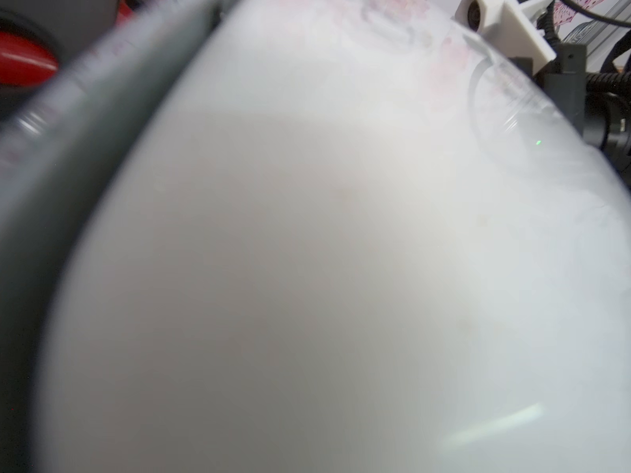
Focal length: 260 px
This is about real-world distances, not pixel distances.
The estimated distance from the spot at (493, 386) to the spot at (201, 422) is 7 cm.
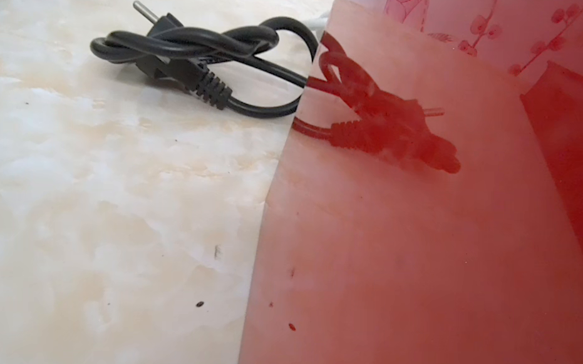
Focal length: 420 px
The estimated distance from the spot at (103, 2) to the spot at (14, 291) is 23 cm.
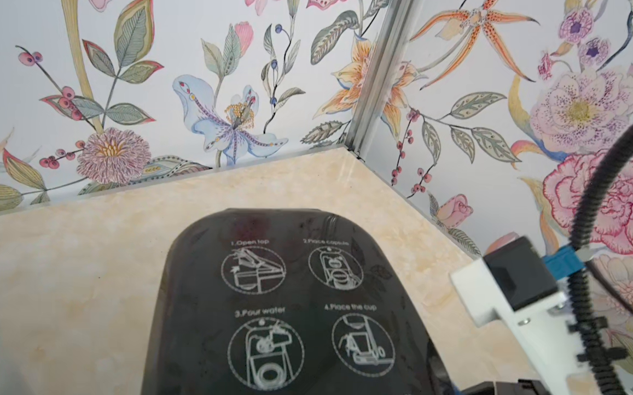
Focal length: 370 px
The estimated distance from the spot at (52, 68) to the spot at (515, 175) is 63 cm.
